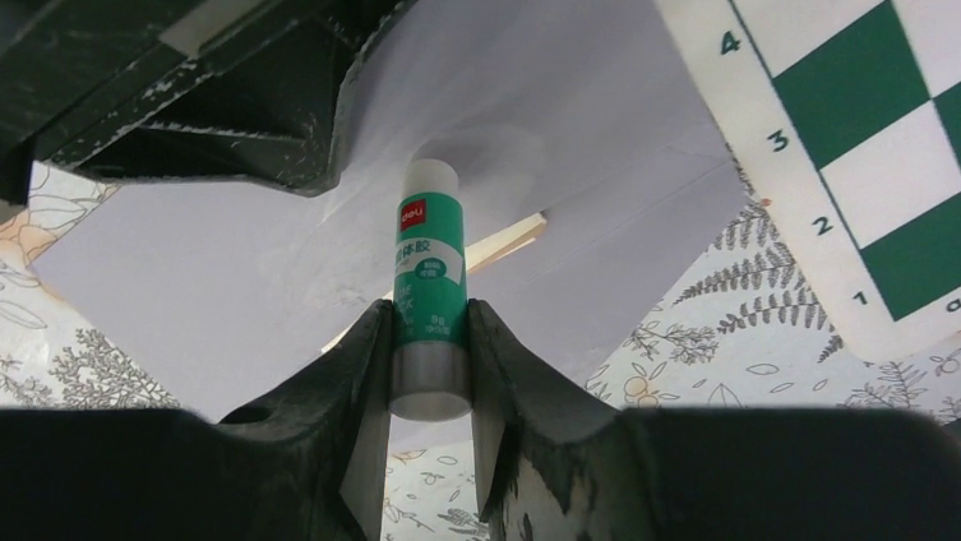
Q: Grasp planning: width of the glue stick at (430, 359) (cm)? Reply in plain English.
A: The glue stick at (430, 359) is approximately 1.8 centimetres in width.
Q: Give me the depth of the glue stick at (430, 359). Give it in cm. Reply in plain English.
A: Seen from the camera, the glue stick at (430, 359) lies at a depth of 12.6 centimetres.
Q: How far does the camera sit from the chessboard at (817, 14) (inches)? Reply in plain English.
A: From where the picture was taken, the chessboard at (817, 14) is about 6.2 inches away.
